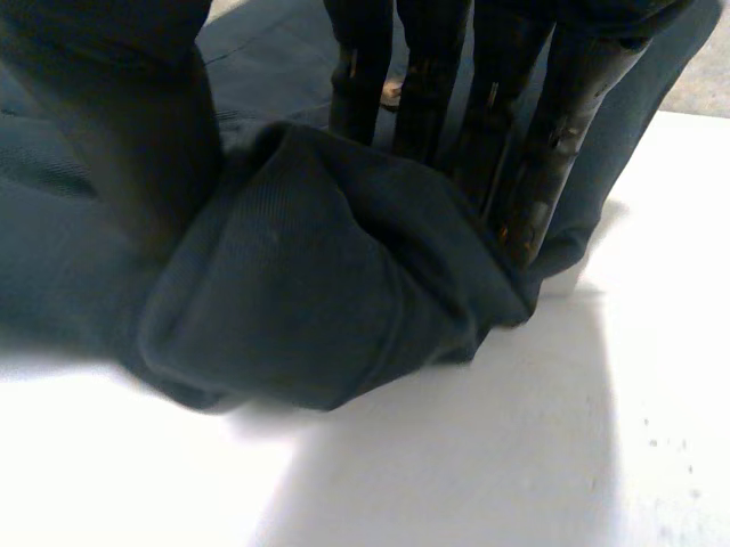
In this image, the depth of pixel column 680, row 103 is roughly 52.4 cm.
